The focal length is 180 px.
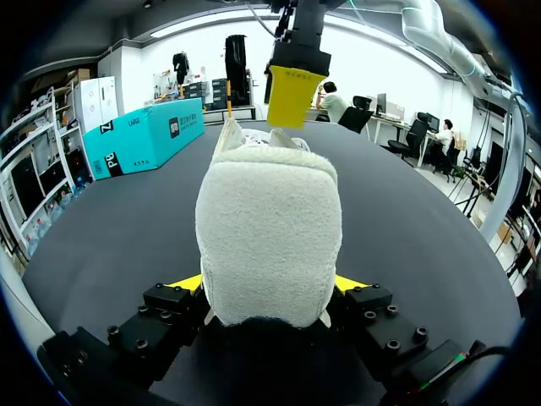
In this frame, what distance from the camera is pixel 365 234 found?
0.615ft

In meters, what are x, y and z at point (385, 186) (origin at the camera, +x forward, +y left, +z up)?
(0.288, -0.224, 0.040)

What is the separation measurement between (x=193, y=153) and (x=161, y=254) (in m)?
0.353

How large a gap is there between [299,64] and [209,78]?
131.39 inches

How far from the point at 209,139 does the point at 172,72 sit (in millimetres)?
3220

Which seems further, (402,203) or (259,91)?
(259,91)

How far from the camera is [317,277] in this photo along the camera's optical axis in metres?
0.062

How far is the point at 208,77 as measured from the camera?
236.2cm

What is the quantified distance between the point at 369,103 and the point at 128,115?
232.3 centimetres

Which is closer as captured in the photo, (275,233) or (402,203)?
(275,233)

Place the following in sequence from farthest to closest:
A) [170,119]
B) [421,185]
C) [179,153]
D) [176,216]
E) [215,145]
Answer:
[215,145]
[179,153]
[170,119]
[421,185]
[176,216]

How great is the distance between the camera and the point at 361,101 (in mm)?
1625

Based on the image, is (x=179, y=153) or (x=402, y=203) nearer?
(x=402, y=203)

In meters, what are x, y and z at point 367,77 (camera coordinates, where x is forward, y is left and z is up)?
(2.307, -1.850, 2.446)

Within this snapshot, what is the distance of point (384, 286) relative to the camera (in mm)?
129

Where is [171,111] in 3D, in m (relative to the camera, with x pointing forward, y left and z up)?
(0.385, 0.269, 0.264)

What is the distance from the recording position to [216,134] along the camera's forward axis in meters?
0.632

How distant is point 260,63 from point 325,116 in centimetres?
142.9

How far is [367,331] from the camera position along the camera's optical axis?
0.046m

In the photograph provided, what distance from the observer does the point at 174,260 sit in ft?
0.521

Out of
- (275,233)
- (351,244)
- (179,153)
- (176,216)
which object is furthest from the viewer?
(179,153)

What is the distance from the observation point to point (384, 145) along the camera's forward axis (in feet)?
9.706
